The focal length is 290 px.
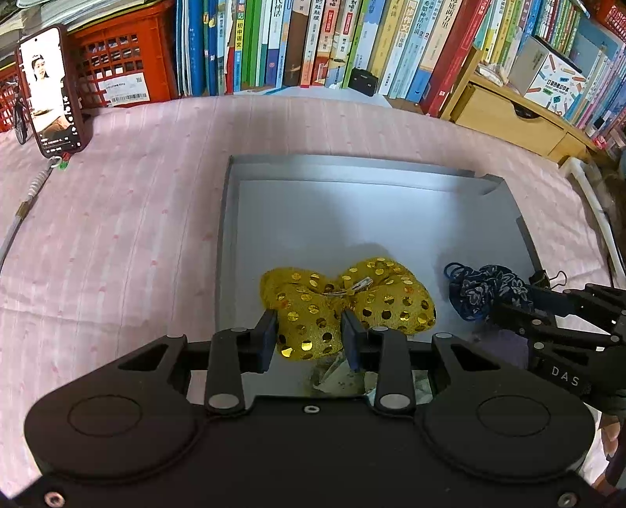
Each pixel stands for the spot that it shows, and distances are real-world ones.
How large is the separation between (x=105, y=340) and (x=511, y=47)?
61.6 centimetres

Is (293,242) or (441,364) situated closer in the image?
(441,364)

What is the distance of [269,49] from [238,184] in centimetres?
19.6

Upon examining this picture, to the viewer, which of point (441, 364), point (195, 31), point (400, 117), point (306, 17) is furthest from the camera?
point (400, 117)

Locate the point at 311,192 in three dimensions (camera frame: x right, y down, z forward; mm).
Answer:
(0, -48, 260)

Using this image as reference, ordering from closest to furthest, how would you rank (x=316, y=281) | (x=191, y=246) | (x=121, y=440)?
(x=121, y=440)
(x=316, y=281)
(x=191, y=246)

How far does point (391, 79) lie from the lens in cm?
36.1

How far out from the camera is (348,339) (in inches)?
4.53

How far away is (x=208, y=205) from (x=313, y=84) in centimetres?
24.4

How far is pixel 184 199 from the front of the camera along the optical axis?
0.791 feet

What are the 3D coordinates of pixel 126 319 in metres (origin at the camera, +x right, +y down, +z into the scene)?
(-0.141, 0.056, 0.186)

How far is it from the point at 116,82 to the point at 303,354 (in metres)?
0.363

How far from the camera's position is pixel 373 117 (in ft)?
1.113

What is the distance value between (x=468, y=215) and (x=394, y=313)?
0.179m

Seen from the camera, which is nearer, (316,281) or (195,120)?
(316,281)

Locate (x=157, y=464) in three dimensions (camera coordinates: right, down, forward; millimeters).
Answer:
(-28, 40, 36)

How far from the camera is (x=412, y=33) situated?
0.951 feet

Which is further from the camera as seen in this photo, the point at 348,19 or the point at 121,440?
the point at 348,19

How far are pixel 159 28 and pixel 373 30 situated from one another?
0.851ft

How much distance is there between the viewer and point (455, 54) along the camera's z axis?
28.7cm

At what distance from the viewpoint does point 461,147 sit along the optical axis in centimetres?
34.3

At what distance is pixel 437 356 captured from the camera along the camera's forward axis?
0.268ft

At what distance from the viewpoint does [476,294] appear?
20.0cm
